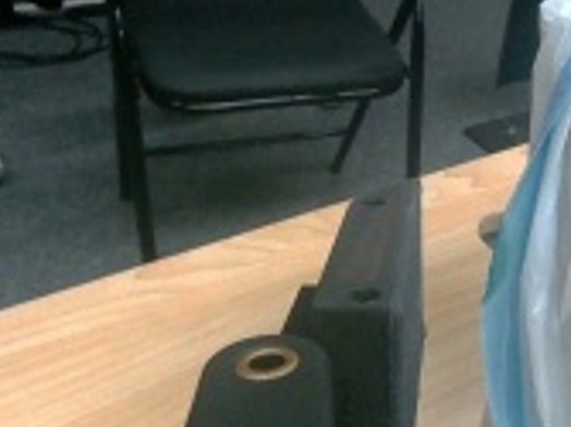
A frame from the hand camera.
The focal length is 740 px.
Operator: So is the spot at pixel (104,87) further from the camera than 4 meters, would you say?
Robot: No.
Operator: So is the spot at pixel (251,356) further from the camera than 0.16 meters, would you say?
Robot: No.
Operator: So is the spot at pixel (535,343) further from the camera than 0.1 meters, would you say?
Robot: Yes.
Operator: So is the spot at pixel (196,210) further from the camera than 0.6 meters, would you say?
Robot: Yes.
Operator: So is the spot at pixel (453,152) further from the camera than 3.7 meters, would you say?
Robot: No.
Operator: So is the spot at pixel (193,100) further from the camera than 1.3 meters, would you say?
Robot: No.
